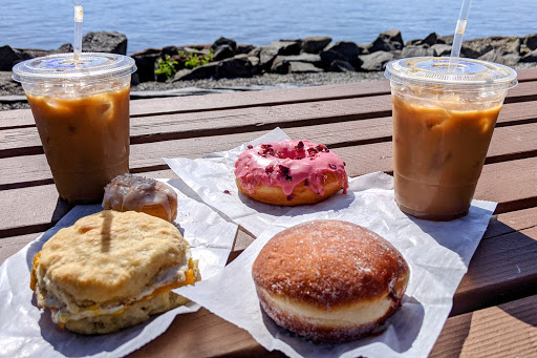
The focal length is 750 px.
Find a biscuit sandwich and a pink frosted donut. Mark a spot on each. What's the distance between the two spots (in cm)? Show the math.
Biscuit sandwich: pixel (112, 271), depth ≈ 44.4 cm
Pink frosted donut: pixel (290, 172), depth ≈ 60.4 cm
Difference in the image plane ≈ 12.5 cm
Depth difference = 60.4 - 44.4 = 16.0 cm
Distance = √(difference in the image plane² + depth difference²) = √(12.5² + 16.0²) = 20.3 cm
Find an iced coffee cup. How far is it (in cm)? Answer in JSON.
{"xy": [442, 131], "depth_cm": 53.0}
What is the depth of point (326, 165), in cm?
61.2
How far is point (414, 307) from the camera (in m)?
0.46
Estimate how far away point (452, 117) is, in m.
0.52
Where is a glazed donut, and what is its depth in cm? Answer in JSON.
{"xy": [329, 279], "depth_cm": 43.9}
